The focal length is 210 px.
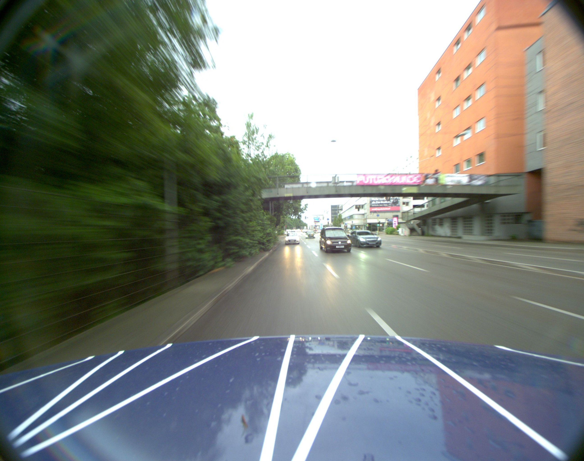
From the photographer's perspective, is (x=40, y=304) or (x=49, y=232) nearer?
(x=40, y=304)

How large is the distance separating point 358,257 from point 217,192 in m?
8.55

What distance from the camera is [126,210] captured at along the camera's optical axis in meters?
3.59

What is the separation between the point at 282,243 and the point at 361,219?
57051 millimetres

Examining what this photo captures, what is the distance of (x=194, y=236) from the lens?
253 inches

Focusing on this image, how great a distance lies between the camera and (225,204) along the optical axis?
6841 millimetres

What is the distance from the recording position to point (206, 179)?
544 cm

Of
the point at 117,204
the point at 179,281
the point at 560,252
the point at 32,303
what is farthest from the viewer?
the point at 560,252

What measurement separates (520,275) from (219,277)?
9.79 metres

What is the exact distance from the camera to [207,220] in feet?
21.4

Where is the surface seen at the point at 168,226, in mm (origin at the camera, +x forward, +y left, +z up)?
(4933, 3006, 152)

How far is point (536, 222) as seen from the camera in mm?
21172

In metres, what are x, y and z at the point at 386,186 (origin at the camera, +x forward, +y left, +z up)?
(17.91, -8.12, 4.06)

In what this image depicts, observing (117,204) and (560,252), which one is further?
(560,252)

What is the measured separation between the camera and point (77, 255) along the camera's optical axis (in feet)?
11.1

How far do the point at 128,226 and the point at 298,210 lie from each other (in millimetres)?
64491

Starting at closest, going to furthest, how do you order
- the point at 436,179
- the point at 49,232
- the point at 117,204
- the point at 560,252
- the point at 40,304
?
1. the point at 40,304
2. the point at 49,232
3. the point at 117,204
4. the point at 560,252
5. the point at 436,179

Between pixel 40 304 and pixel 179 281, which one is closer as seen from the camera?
pixel 40 304

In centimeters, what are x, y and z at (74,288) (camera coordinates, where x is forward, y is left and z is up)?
(321, 341, -88)

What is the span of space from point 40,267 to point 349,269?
8.17 meters

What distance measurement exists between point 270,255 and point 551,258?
48.8 ft

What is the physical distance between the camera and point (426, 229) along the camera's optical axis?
124 feet

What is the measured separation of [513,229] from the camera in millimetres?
22366
